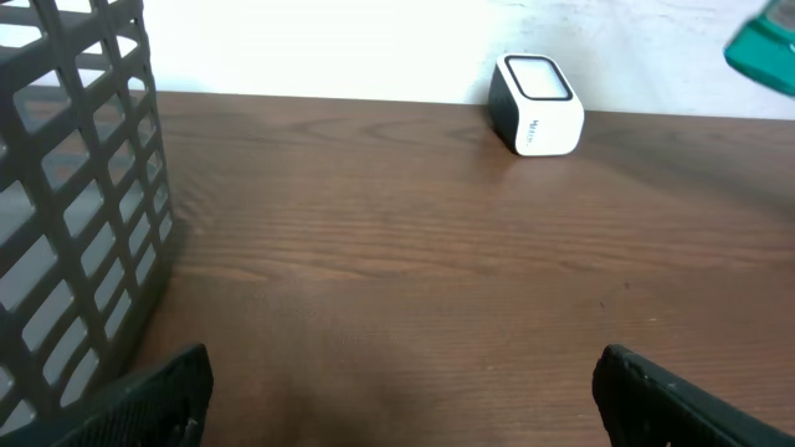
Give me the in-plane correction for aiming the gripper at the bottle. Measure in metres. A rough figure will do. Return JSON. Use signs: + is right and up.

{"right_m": 0.27, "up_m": 0.06}

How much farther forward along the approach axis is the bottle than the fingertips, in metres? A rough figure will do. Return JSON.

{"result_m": 0.25}

